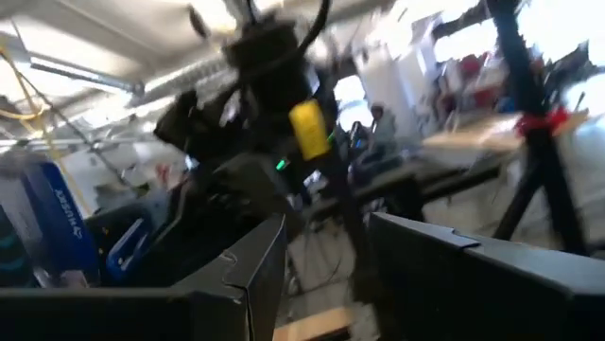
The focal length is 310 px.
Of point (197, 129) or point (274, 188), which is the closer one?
point (274, 188)

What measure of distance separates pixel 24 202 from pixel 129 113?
187.32 inches

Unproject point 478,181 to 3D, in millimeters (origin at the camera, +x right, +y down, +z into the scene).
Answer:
(607, 27, 1063)

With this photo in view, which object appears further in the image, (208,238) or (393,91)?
(393,91)

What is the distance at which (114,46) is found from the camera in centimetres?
348.3

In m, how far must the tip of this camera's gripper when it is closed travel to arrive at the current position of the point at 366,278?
0.512

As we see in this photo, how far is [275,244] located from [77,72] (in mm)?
4538

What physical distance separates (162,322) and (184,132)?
18.9 centimetres

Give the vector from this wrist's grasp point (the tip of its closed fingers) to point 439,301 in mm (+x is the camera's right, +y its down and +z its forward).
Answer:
(19, 9, -43)

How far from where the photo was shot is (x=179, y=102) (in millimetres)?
211

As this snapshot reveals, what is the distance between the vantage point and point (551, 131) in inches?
20.26

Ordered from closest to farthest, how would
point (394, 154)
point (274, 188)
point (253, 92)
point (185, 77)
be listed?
point (274, 188), point (253, 92), point (394, 154), point (185, 77)

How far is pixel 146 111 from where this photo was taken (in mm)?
4304

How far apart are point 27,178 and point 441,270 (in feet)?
0.666

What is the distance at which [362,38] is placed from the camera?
4.360 metres

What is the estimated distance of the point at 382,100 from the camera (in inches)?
174.05

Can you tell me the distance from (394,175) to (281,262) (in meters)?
1.092

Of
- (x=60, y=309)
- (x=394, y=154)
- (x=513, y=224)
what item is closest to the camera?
(x=60, y=309)

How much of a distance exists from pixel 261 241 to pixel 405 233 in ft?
0.127

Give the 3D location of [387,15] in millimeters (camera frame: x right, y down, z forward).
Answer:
(1138, -2186, 4219)

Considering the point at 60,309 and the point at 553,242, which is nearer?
the point at 60,309

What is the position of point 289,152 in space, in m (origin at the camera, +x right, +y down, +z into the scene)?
(-0.012, -0.017, 0.244)

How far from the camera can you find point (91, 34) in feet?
10.647

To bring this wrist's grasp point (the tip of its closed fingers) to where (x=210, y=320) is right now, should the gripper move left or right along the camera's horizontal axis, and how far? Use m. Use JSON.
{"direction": "left", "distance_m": 0.023}

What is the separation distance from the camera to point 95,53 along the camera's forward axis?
11.358 ft

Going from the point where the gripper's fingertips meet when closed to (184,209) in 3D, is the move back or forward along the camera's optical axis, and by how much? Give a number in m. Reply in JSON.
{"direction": "forward", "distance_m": 0.084}

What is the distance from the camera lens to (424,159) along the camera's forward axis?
1.372 m
